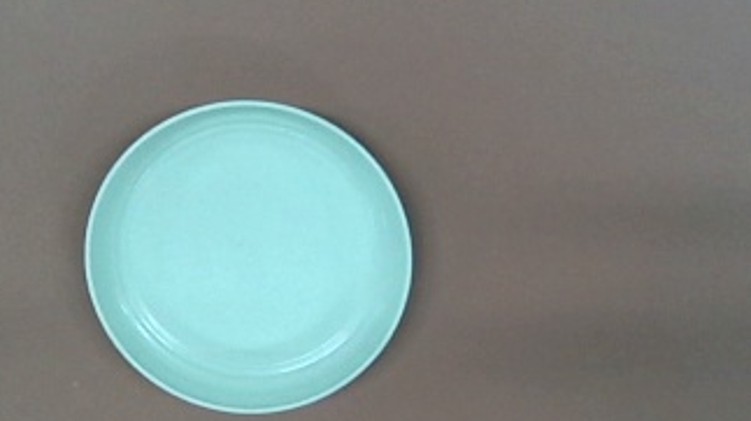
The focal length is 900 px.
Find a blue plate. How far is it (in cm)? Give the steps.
Location: (247, 240)
Endpoints: (87, 257), (410, 257)
Apparent size = 410 - 87 = 323 px
Physical size ≈ 19.8 cm
Distance = focal length × physical size / apparent size = 900 × 19.8 / 323 = 55.2 cm
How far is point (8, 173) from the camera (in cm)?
55.9
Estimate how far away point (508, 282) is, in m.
0.58
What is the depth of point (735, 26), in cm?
54.0
